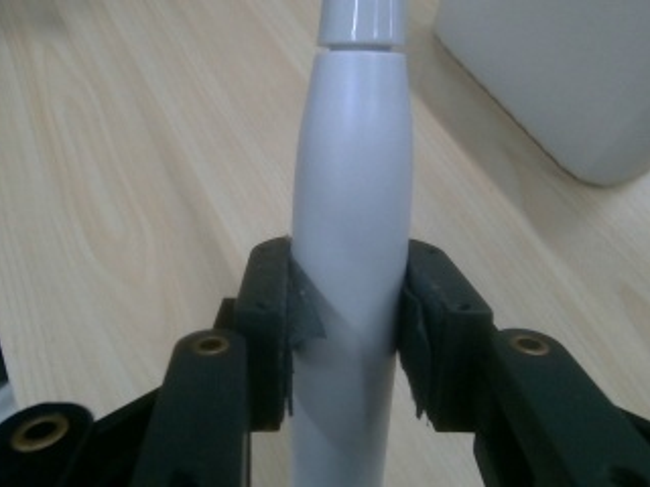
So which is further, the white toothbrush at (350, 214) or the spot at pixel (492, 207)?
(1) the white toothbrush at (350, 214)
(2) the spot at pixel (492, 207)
2
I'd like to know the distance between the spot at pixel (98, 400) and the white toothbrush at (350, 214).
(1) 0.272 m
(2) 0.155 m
2
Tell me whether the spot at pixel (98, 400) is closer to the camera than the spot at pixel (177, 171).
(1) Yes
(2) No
1
